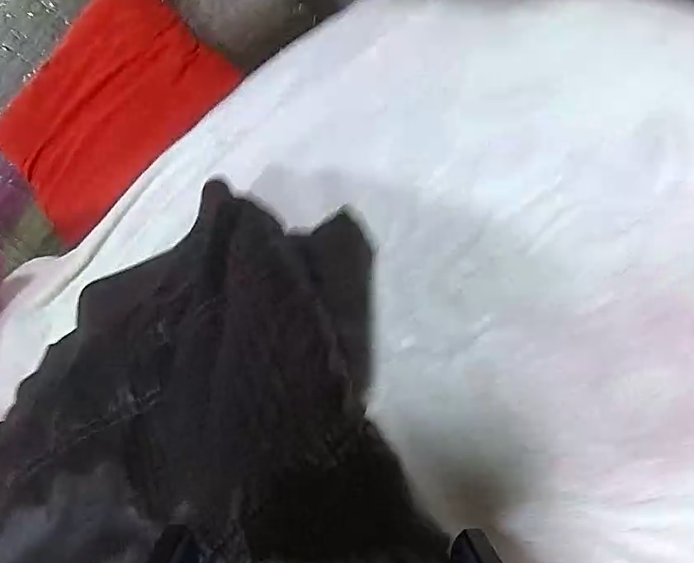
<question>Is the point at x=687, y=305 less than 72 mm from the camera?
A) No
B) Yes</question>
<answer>A</answer>
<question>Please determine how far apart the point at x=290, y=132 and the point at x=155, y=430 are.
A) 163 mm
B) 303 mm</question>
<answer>B</answer>
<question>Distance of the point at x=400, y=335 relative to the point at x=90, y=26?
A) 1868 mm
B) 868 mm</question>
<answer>B</answer>
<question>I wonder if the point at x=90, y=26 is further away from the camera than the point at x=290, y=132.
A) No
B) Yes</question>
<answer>B</answer>
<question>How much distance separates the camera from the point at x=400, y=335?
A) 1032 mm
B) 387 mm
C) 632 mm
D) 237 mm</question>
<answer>D</answer>
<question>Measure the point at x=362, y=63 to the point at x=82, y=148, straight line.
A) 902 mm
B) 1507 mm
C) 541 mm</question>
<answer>C</answer>
